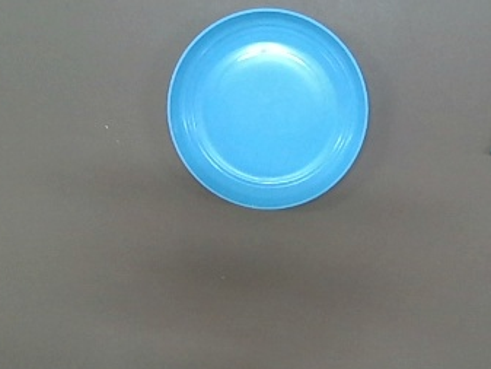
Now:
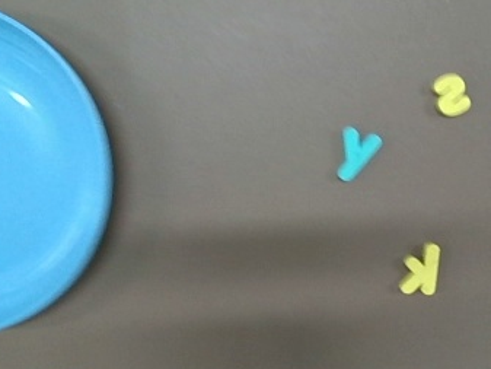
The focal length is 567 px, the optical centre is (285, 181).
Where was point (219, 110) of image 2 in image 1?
[430, 101]
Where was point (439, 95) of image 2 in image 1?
out of view
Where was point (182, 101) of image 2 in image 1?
[409, 92]
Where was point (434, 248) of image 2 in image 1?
out of view
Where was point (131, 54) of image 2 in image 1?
[385, 59]
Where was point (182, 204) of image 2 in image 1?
[396, 153]
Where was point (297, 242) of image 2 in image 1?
[458, 187]
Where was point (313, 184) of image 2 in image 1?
[475, 154]
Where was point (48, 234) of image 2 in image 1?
[318, 157]
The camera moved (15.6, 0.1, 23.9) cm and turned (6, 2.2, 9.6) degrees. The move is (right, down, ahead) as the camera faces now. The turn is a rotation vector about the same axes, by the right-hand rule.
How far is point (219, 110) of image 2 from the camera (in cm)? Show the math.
Same point in image 1: (430, 101)
Lens distortion: small
Corrected for the turn = (430, 101) rotated by (-6, -2.2, -9.6) degrees = (396, 140)
Disparity in x = 396 − 219 = 177 px
Pixels from centre = 396 − 285 = 111 px
Depth = (focal length × move right − pixels from centre × move ahead) / disparity = (567 × 15.6 − 111 × 23.9) / 177 = (8845.2 − 2652.9) / 177 = 6192.3 / 177 = 35.0 cm
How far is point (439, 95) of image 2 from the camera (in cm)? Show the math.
Same point in image 1: out of view, so can't triangulate
Estimated depth ≈ 35.5 cm
